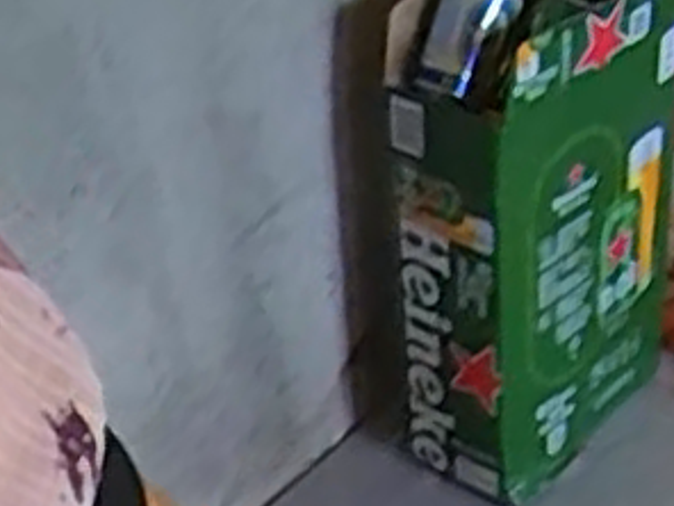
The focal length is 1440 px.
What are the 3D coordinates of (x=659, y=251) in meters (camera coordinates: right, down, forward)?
(0.312, -0.001, 1.385)

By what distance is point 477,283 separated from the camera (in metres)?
1.21

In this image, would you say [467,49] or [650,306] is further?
[650,306]

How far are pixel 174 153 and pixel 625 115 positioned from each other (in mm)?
414

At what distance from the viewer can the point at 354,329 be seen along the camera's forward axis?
1379 millimetres

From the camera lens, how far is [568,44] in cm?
113.1

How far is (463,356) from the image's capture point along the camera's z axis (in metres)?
1.25

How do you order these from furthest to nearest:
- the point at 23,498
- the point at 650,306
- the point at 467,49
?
the point at 650,306
the point at 467,49
the point at 23,498

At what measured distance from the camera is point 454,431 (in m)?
1.33

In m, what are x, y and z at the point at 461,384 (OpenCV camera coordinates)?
(0.109, 0.115, 1.270)

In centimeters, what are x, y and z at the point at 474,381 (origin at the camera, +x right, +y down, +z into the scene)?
(12.1, 11.3, 126.3)

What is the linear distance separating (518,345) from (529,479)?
14.5 centimetres

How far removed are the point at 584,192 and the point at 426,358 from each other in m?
0.20

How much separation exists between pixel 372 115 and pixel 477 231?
0.13m

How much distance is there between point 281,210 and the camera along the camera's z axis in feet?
3.90

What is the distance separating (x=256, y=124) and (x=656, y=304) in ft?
1.88

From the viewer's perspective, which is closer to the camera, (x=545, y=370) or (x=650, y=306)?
(x=545, y=370)

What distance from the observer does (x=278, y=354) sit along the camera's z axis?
4.288ft

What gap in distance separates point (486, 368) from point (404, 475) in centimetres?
18.5

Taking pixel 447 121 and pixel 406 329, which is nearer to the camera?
pixel 447 121

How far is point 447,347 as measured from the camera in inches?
49.37

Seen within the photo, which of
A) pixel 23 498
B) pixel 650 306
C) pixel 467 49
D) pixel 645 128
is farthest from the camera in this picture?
pixel 650 306

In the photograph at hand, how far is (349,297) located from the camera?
4.459 feet
